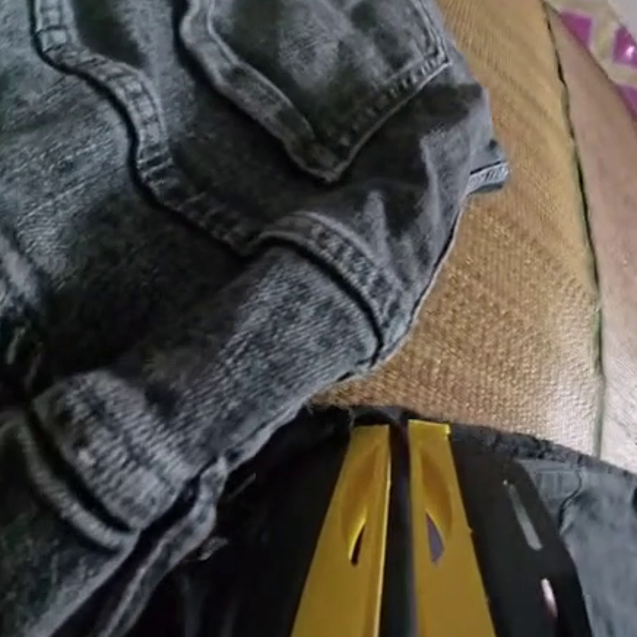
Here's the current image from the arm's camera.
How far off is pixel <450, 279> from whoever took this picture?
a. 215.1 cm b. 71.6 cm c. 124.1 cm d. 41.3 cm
d
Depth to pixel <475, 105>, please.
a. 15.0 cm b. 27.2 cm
b
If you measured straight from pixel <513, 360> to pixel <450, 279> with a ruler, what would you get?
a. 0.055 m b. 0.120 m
b
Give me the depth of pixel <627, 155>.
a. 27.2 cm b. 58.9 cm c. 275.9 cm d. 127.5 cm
d
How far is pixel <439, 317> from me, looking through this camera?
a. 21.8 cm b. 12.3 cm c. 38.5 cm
c
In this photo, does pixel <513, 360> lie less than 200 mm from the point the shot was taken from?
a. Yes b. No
b
